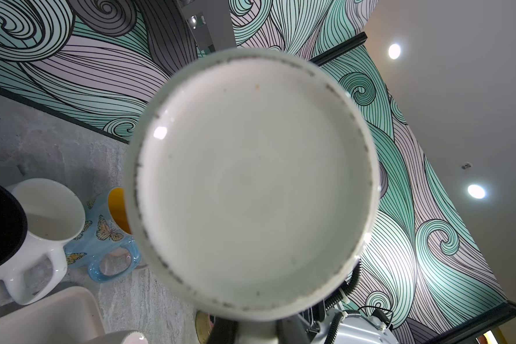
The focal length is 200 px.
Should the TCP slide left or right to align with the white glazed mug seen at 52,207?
left
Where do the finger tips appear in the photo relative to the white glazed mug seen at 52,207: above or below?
below
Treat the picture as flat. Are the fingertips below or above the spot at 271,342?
above
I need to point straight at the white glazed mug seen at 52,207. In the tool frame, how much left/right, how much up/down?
28.5cm to the left, then 6.8cm down
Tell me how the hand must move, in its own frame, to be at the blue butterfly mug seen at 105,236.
22.2cm to the left, then 11.2cm down, then 16.5cm forward
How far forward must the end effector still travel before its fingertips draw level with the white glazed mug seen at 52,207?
17.2cm
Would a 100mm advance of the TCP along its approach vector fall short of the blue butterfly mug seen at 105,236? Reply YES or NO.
YES
